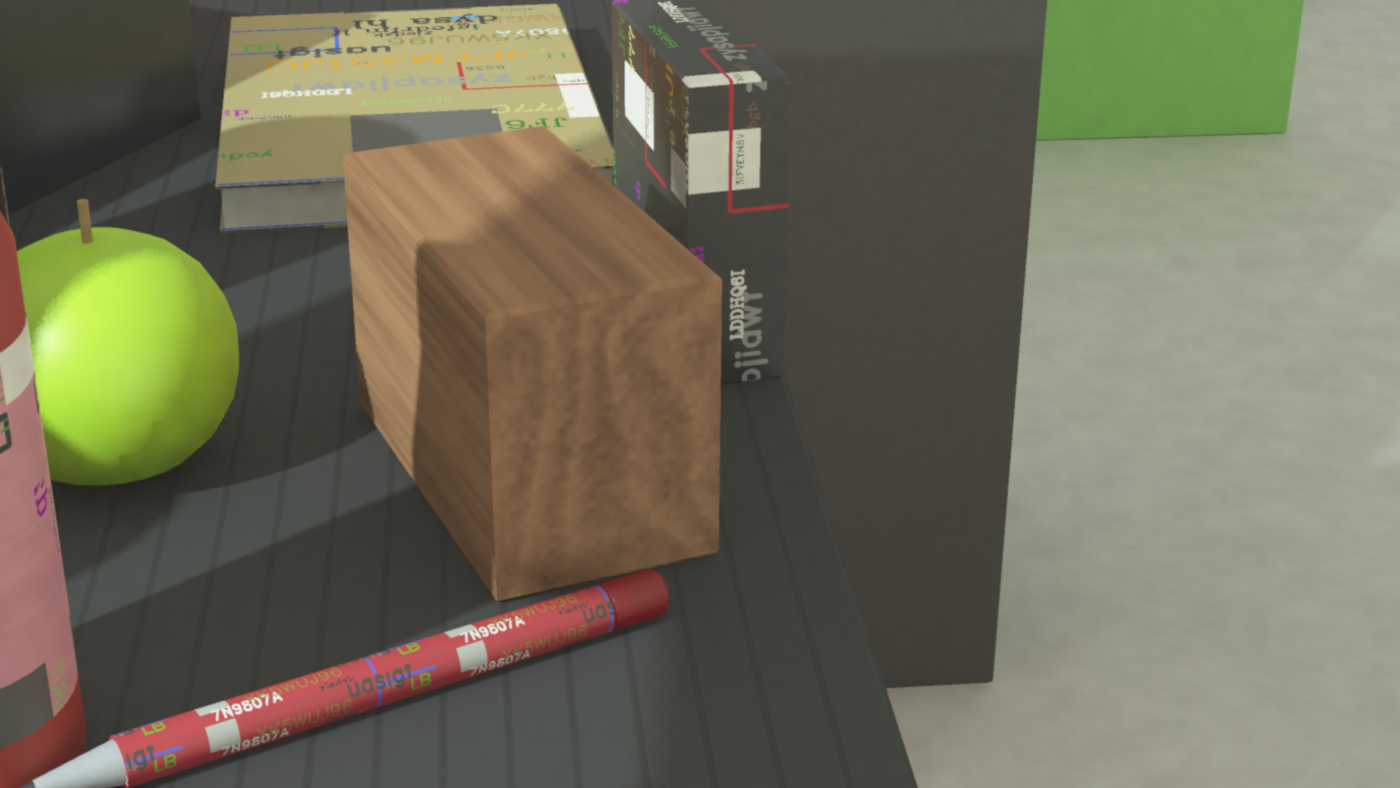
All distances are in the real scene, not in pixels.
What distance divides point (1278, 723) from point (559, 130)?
1501 mm

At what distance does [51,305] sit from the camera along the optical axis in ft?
1.598

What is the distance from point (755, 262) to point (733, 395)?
36 millimetres

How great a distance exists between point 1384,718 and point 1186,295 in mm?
995

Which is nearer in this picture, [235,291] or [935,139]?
[235,291]

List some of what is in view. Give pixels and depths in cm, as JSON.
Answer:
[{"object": "block", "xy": [536, 358], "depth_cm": 45.1}, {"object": "book", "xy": [386, 99], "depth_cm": 73.3}]

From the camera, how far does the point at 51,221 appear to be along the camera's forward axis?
673 millimetres

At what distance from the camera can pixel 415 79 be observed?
75.3 cm

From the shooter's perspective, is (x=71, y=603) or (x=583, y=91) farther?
(x=583, y=91)

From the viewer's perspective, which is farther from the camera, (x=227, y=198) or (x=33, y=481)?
(x=227, y=198)

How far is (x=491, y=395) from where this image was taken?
1.475 ft

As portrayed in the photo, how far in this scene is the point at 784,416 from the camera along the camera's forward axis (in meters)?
0.556

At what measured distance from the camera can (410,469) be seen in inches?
20.54

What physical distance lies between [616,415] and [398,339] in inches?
2.84

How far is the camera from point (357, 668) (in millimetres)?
432

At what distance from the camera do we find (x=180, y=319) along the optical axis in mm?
497

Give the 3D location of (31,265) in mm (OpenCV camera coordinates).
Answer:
(-154, -30, 496)

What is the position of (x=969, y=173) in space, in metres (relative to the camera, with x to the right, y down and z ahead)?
(0.231, -0.189, 1.843)
